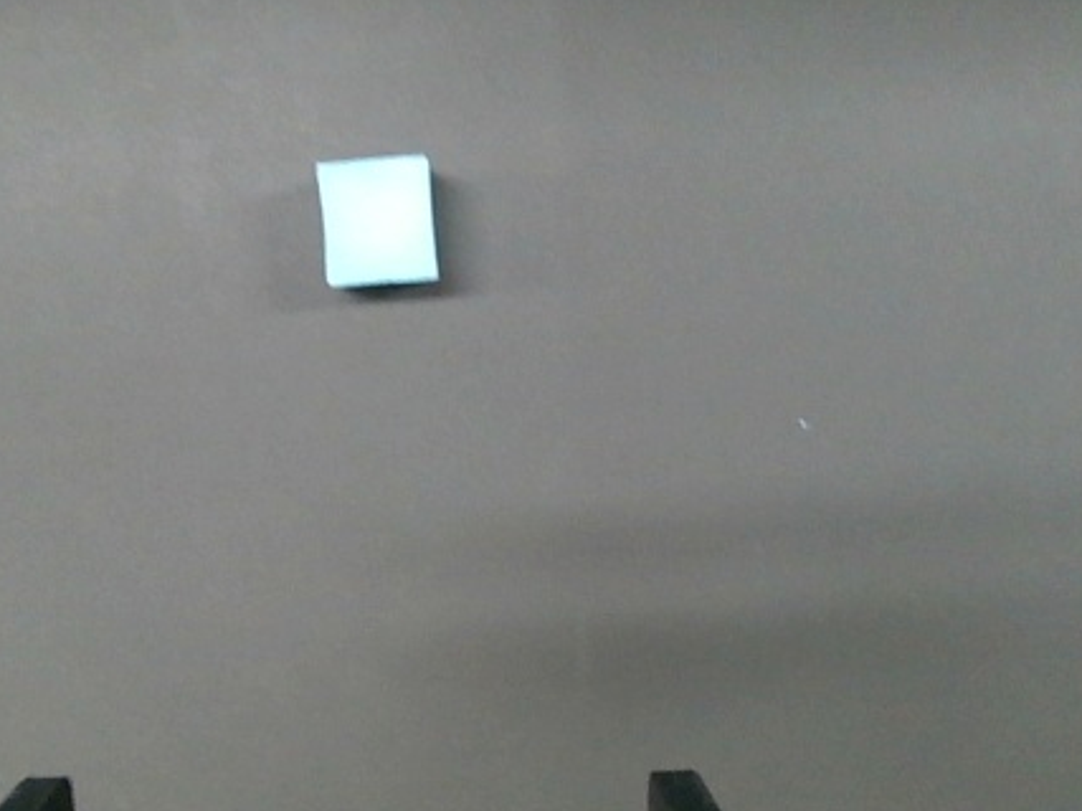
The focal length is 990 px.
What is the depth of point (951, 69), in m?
0.54
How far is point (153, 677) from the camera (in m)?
0.61
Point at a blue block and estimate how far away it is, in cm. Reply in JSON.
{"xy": [378, 196], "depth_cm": 50.9}
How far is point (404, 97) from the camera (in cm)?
54.9
